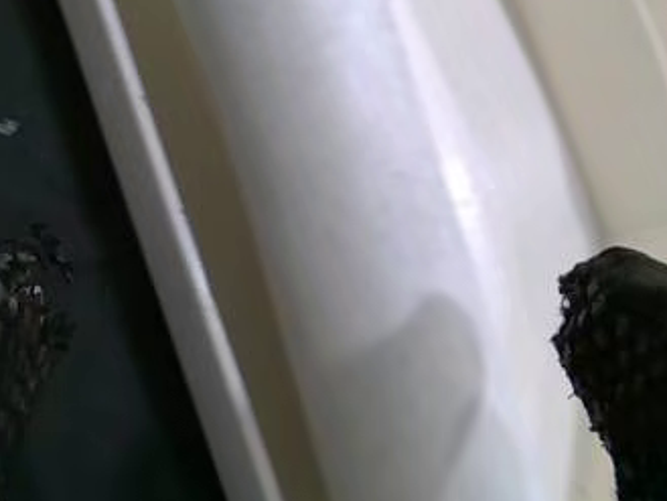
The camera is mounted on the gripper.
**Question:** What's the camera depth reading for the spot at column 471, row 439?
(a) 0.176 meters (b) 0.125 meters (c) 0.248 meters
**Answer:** (b) 0.125 meters

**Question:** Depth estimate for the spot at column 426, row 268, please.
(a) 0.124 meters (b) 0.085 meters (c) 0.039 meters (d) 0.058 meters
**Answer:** (a) 0.124 meters

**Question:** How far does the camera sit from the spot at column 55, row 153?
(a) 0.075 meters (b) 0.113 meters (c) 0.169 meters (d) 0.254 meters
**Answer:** (c) 0.169 meters

